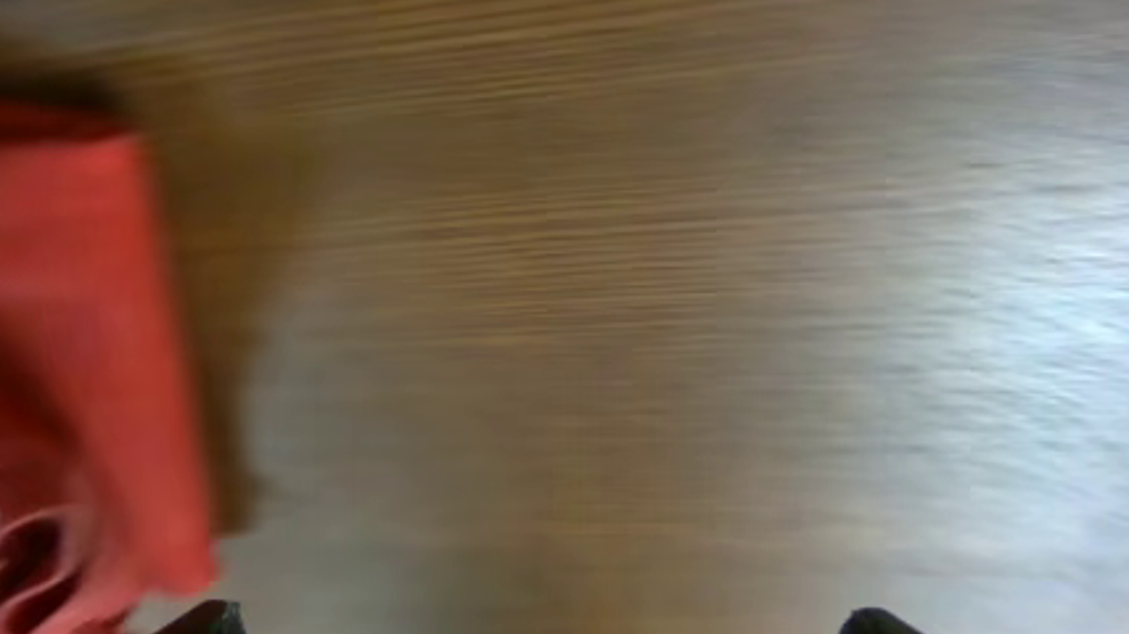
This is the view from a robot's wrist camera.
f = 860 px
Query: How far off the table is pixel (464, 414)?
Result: Its height is 0.000 m.
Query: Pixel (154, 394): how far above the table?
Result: Its height is 0.016 m.
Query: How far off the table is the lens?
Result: It's 0.180 m up.
